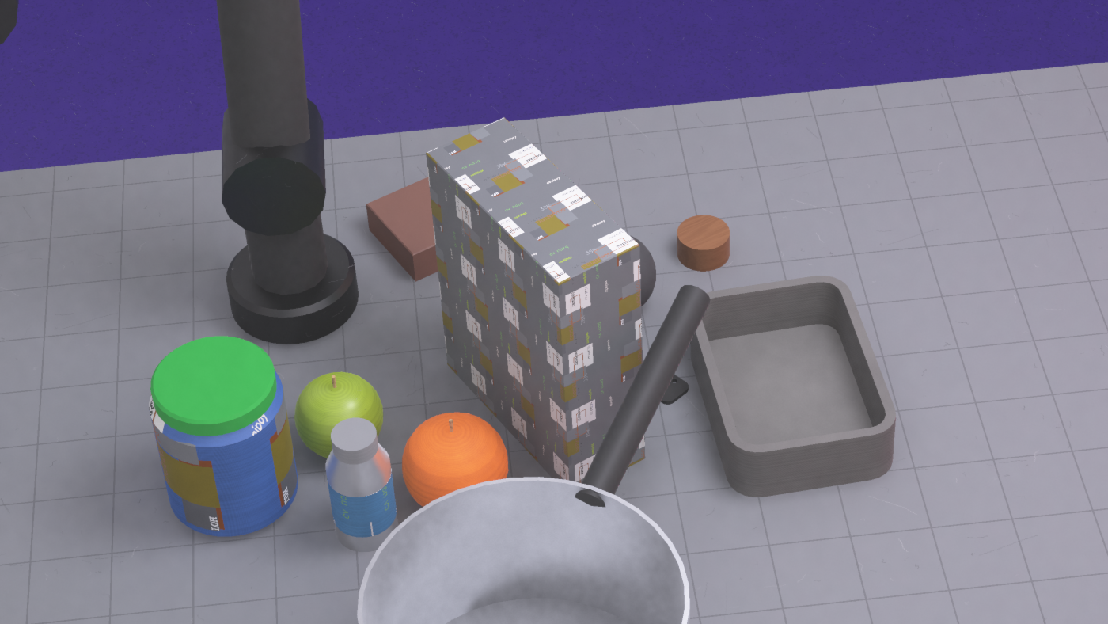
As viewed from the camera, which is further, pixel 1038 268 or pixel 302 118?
pixel 1038 268

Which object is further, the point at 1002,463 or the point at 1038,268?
the point at 1038,268

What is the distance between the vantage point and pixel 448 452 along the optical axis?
5.499 feet

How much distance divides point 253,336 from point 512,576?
12.67 inches

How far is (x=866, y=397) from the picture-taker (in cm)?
176.6

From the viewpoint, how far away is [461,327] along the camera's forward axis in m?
1.769

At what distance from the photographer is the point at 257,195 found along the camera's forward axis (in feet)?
5.753

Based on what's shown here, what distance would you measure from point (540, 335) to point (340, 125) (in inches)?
75.46

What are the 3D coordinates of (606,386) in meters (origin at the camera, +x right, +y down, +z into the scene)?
(0.035, 0.049, 1.677)

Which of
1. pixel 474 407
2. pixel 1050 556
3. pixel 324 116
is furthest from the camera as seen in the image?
pixel 324 116

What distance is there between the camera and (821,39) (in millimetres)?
3618

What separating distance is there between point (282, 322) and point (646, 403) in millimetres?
337

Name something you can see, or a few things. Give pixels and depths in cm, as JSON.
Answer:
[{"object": "jar", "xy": [223, 436], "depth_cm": 164.7}, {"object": "cylinder", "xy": [703, 243], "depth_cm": 187.6}]

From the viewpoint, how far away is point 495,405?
5.828 feet

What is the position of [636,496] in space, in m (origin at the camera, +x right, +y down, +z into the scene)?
(0.057, 0.126, 1.726)

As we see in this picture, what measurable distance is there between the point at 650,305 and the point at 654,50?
179.4 cm

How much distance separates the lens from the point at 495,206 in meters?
1.644

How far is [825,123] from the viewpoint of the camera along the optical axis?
2.005 meters
